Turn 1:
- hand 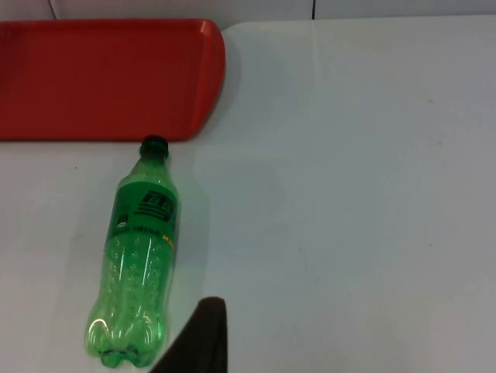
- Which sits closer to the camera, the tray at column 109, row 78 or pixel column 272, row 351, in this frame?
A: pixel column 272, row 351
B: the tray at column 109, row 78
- A: pixel column 272, row 351
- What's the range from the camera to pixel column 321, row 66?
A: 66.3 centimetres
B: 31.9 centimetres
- A: 66.3 centimetres
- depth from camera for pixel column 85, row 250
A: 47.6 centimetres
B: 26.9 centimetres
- A: 47.6 centimetres
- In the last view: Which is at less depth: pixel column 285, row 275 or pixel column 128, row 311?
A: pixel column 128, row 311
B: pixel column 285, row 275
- A: pixel column 128, row 311
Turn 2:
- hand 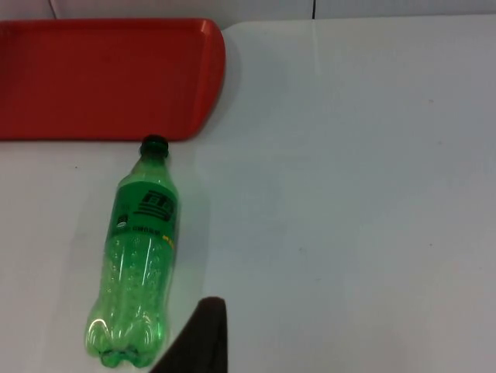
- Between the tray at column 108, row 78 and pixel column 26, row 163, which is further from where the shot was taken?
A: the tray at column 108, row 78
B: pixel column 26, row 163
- A: the tray at column 108, row 78
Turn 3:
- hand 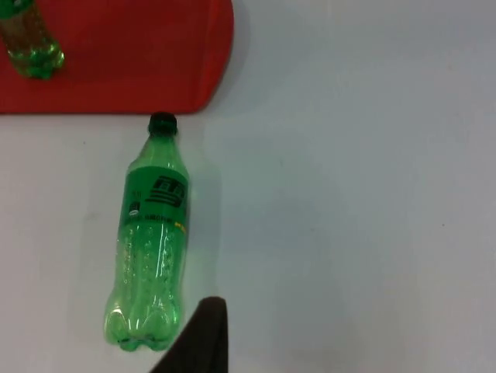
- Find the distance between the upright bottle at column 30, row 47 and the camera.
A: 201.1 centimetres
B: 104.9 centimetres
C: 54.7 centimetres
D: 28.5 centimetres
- C: 54.7 centimetres
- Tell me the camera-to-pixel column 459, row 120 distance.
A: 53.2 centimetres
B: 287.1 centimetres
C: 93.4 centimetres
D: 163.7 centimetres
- A: 53.2 centimetres
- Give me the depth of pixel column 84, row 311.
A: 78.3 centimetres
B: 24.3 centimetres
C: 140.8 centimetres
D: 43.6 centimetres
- D: 43.6 centimetres
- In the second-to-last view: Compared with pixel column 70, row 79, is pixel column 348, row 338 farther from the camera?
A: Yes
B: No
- B: No
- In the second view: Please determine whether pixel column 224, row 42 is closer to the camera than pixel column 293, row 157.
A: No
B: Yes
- A: No
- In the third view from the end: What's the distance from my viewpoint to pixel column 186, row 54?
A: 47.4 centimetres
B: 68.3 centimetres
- B: 68.3 centimetres
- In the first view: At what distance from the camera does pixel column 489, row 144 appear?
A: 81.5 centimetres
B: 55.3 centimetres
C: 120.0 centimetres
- B: 55.3 centimetres
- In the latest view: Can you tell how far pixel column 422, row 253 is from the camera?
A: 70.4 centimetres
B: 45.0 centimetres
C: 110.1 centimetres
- B: 45.0 centimetres
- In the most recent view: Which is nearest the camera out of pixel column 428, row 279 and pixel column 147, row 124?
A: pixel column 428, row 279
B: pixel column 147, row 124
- A: pixel column 428, row 279
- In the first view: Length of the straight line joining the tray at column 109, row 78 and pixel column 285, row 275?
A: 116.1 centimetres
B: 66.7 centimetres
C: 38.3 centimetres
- C: 38.3 centimetres
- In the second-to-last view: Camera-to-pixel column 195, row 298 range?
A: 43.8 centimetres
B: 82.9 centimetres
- A: 43.8 centimetres
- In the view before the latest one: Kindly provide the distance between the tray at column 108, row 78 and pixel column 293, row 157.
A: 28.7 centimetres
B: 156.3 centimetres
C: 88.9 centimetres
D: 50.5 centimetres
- A: 28.7 centimetres
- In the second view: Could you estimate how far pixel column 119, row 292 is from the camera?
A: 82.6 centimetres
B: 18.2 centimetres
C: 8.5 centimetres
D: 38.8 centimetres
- D: 38.8 centimetres
